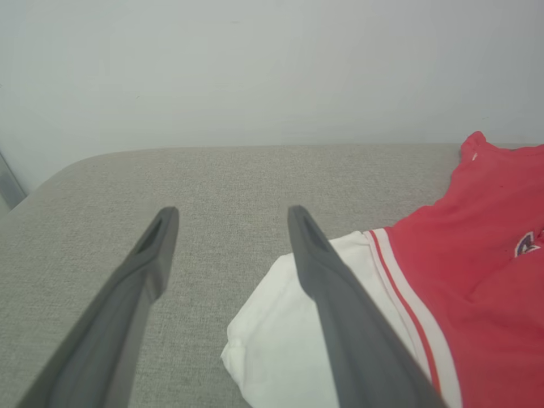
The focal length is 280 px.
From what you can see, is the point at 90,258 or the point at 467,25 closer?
the point at 90,258

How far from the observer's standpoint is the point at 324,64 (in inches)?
20.07

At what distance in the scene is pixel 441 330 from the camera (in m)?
0.192

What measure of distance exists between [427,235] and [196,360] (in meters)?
0.199

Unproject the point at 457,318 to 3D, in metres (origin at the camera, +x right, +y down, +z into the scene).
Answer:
(0.125, 0.078, 0.199)

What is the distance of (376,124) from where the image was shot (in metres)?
0.582

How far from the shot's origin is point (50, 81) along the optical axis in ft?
1.675

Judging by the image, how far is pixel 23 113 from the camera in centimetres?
55.2

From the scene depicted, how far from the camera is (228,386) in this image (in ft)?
0.542

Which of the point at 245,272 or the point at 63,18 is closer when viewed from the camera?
the point at 245,272

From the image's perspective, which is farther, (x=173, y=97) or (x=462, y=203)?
(x=173, y=97)

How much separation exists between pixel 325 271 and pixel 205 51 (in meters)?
0.528

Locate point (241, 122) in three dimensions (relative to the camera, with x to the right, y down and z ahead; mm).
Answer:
(-65, -171, 577)

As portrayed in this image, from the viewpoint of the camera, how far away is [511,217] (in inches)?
10.42

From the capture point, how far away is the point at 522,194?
0.967 feet

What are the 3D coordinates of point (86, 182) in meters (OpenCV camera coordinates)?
(-0.254, -0.030, 0.354)

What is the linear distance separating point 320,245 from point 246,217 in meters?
0.196

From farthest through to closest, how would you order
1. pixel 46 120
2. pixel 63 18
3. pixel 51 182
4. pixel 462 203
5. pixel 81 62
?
pixel 46 120 → pixel 81 62 → pixel 63 18 → pixel 51 182 → pixel 462 203

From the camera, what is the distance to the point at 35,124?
1.869 feet

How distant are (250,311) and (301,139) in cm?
45.9

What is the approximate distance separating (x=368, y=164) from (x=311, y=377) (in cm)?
27.4

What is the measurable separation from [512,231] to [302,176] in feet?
0.654

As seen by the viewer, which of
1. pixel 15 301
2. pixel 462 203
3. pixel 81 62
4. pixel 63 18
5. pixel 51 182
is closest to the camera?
pixel 15 301
